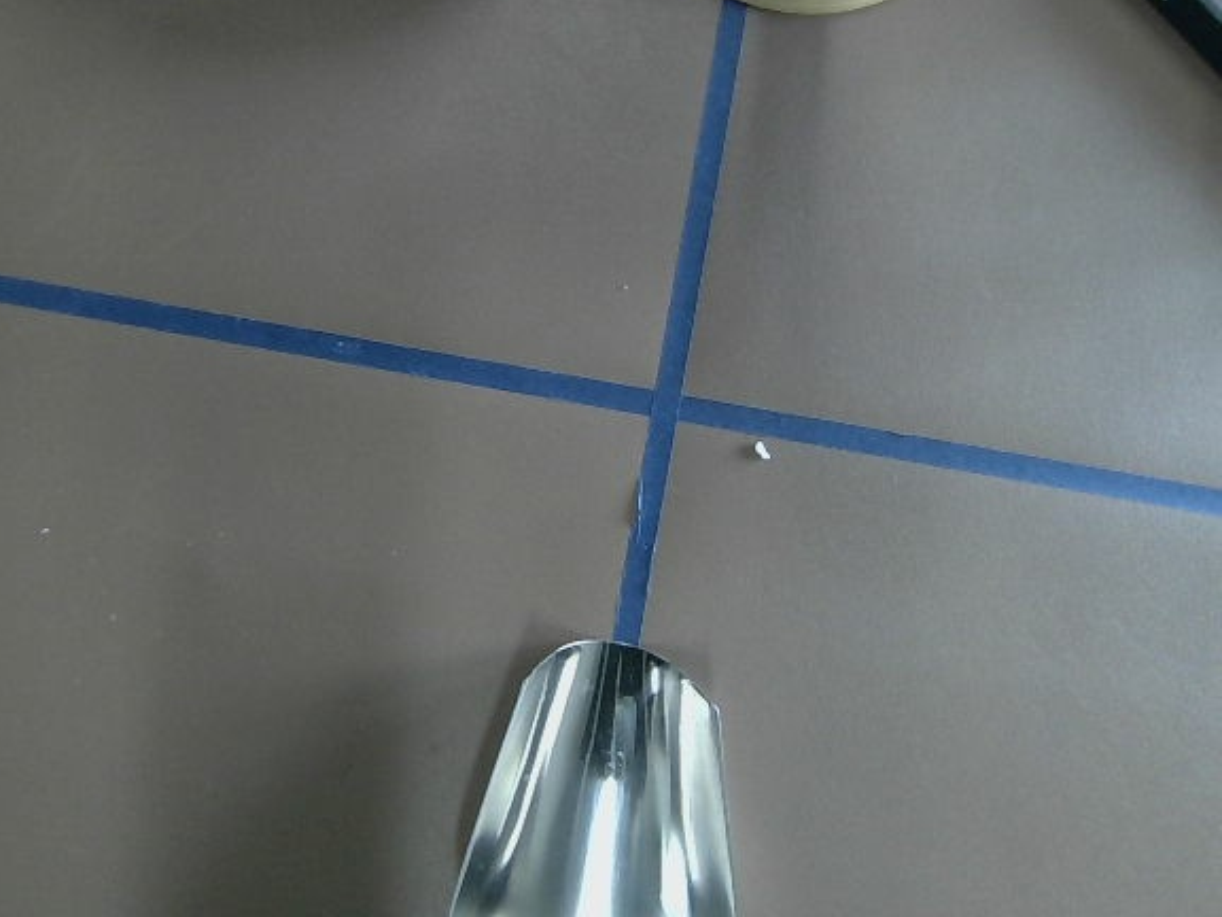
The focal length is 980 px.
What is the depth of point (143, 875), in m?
0.35
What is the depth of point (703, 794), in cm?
34.4
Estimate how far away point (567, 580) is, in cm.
36.1
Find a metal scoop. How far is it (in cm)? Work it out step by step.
Position in the image: (601, 820)
Edge pixels: (491, 779), (722, 779)
Size in pixels = 722 - 491 = 231 px
Actual size ≈ 8.2 cm
Distance = focal length × actual size / size in pixels = 980 × 8.2 / 231 = 34.8 cm
